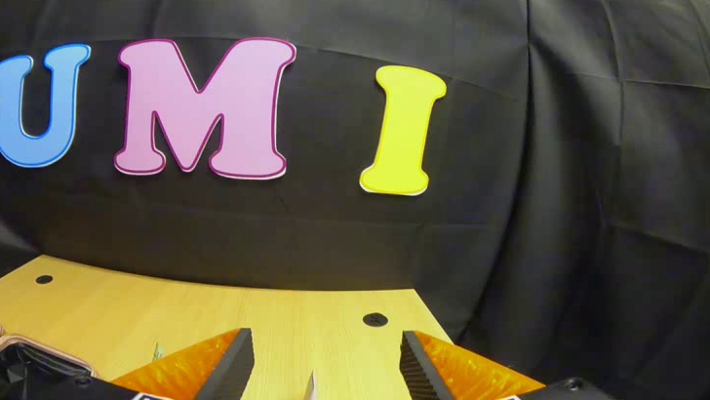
Distance of point (413, 371) from camera < 92 mm? no
Distance of point (577, 282) from camera < 310 mm? no
Distance of point (76, 179) from camera < 220 mm? no
Distance of point (308, 112) from camera < 300 mm? no
Distance of point (535, 118) from camera < 400 mm? no
Distance of point (385, 187) from camera < 900 mm? yes
